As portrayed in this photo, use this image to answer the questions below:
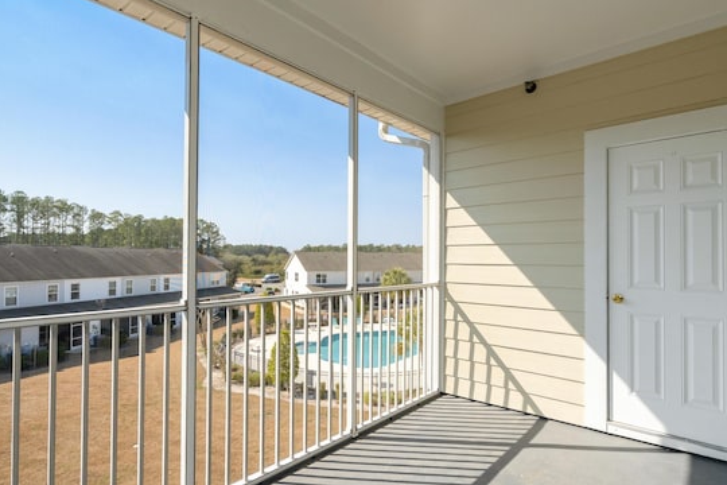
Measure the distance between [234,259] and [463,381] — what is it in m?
2.45

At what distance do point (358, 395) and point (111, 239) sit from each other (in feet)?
6.73

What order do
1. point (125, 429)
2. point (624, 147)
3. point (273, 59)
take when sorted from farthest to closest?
point (624, 147)
point (273, 59)
point (125, 429)

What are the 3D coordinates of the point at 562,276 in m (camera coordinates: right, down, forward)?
(1.50, 0.26, 3.24)

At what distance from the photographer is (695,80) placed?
273cm

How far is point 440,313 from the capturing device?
3883 millimetres

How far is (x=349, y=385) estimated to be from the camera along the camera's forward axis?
2.96 meters

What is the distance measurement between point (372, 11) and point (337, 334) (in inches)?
82.3

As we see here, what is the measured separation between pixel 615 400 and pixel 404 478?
1667 millimetres

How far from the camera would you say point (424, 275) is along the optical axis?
3945mm

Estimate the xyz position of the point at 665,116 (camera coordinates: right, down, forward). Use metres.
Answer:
(1.96, -0.81, 2.81)

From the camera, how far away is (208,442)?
2.10m

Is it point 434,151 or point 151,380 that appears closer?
point 151,380

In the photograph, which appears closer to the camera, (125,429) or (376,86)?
(125,429)

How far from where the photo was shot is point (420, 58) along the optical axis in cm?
322

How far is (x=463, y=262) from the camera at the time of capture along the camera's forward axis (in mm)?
3789

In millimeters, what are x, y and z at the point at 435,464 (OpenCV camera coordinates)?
(437, 1348, 2566)

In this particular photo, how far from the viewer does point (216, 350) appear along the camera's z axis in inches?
87.0

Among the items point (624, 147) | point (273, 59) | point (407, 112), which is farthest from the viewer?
point (407, 112)

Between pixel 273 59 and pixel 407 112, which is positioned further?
pixel 407 112

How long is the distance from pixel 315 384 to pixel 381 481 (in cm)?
77

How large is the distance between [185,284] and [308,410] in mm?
1412

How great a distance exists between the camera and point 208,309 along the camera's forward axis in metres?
2.15
